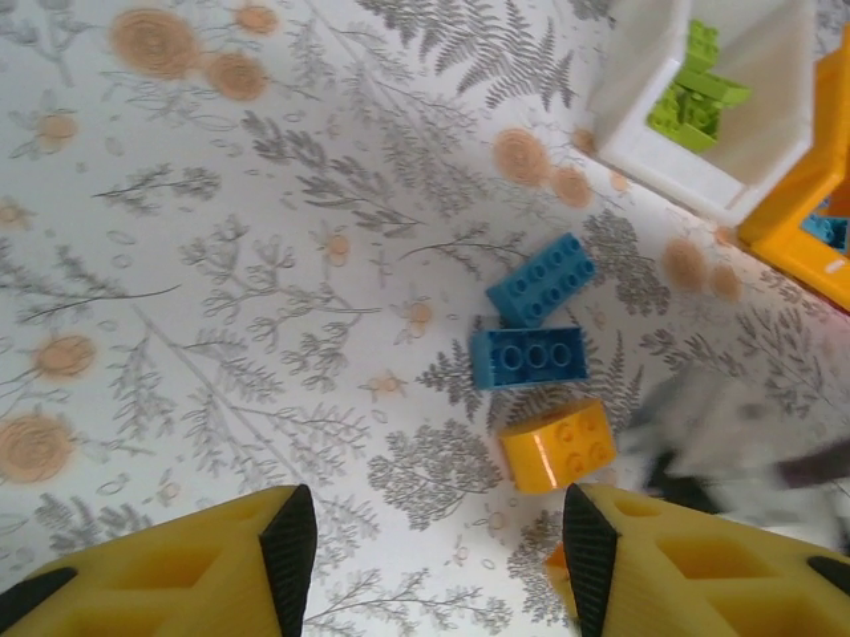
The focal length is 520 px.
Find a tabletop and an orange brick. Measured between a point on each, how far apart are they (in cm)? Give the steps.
Tabletop: pixel (201, 266), depth ≈ 25.0 cm
Orange brick: pixel (558, 445), depth ≈ 26.2 cm
Offset across the image ≈ 19.8 cm
Depth offset = 26.2 - 25.0 = 1.2 cm
Distance = √(offset across the image² + depth offset²) = √(19.8² + 1.2²) = 19.8 cm
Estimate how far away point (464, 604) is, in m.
0.268
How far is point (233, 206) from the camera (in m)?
0.261
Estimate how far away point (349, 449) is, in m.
0.261
